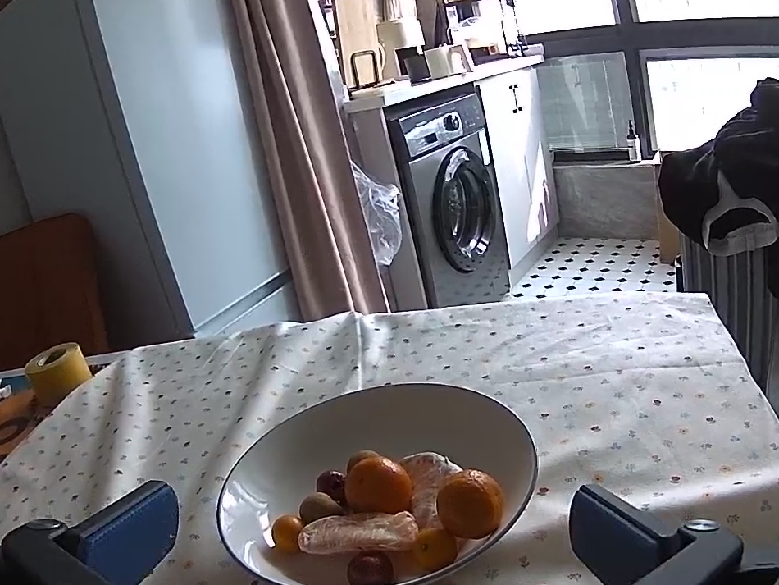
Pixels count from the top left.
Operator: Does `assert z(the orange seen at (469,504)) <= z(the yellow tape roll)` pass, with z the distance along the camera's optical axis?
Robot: yes
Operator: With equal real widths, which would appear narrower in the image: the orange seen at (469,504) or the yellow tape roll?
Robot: the yellow tape roll
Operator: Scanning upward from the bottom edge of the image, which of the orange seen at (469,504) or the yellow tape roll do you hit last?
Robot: the yellow tape roll
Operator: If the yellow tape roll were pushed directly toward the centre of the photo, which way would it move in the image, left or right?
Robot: right
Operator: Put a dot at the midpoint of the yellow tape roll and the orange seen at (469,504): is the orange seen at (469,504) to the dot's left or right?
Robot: right
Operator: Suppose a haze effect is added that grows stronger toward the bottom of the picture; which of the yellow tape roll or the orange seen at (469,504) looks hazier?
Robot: the orange
